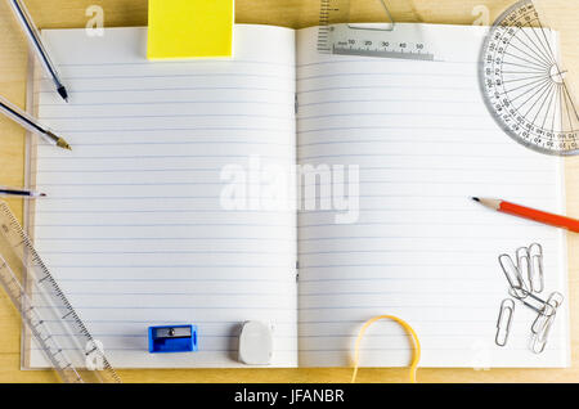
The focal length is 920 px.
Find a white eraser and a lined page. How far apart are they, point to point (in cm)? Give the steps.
White eraser: at (255, 344), depth ≈ 52.6 cm
Lined page: at (418, 210), depth ≈ 53.7 cm
Difference across the image ≈ 12.2 cm
Depth difference = 53.7 - 52.6 = 1.1 cm
Straight-line distance = √(difference across the image² + depth difference²) = √(12.2² + 1.1²) = 12.2 cm
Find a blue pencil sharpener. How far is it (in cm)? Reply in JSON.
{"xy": [173, 338], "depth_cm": 52.7}
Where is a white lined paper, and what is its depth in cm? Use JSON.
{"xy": [256, 250], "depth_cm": 53.6}
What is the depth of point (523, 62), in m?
0.548
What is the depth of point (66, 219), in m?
0.544
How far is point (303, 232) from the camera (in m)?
0.541
